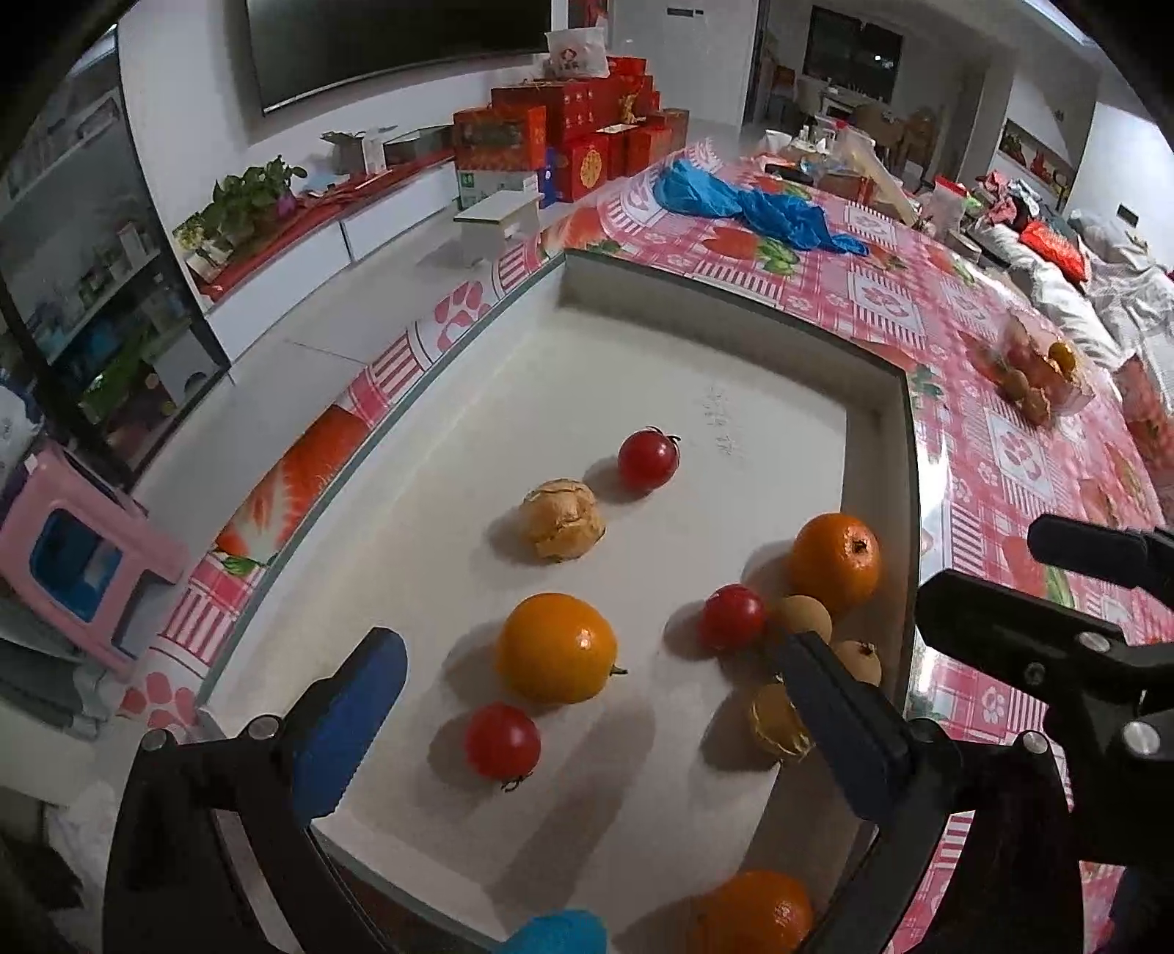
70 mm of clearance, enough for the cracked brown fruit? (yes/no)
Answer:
Yes.
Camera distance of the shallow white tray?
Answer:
225 mm or so.
